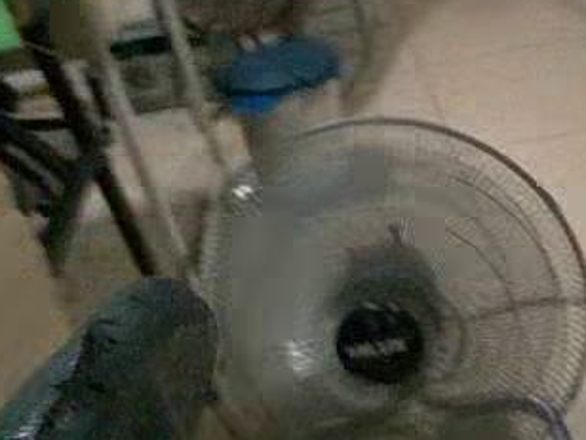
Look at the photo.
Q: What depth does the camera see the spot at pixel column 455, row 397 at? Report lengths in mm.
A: ~857 mm.
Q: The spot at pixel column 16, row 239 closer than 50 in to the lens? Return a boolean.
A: True
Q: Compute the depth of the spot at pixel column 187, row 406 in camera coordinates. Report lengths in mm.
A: ~91 mm.
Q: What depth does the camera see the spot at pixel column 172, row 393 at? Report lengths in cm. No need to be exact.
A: ~9 cm.
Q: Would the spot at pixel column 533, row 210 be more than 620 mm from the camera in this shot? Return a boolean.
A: True
